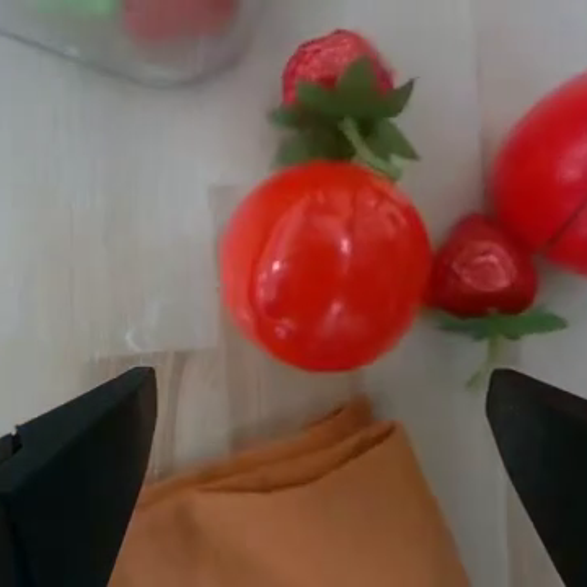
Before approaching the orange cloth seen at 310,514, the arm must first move 0.1 cm to the left and 4.8 cm down.
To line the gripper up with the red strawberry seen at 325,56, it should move 0.2 cm to the right and 6.8 cm up.
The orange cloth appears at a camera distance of 14.3 cm.
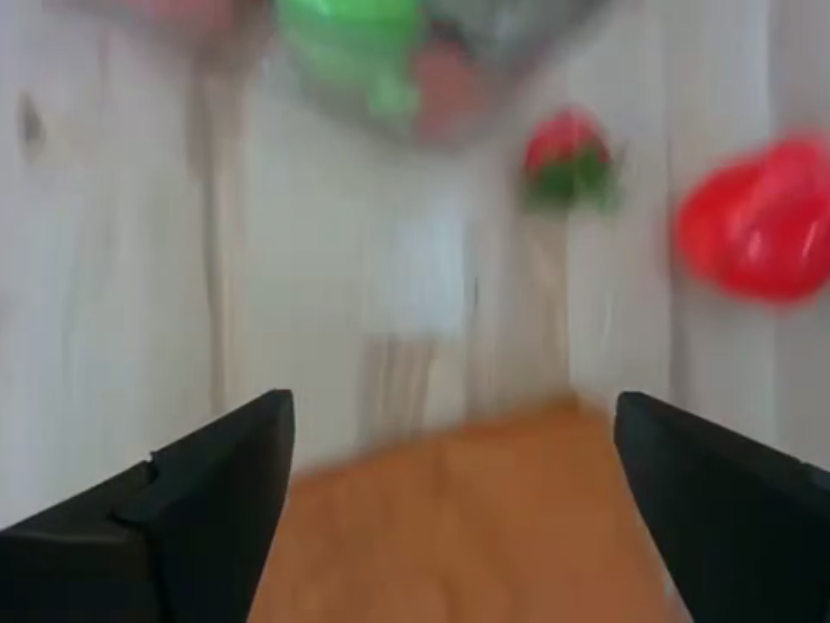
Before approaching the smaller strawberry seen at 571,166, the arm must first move 5.0 cm to the right and 3.7 cm up.
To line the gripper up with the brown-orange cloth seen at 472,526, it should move 1.6 cm to the right and 9.7 cm down.
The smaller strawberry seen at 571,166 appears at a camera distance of 20.5 cm.
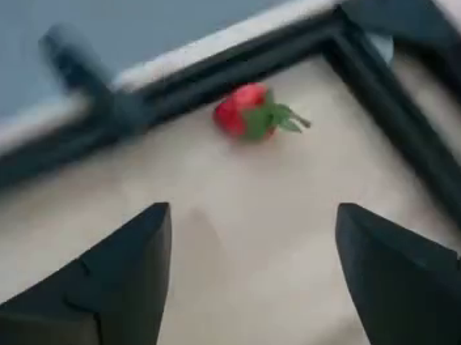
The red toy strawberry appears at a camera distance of 22.5 cm.
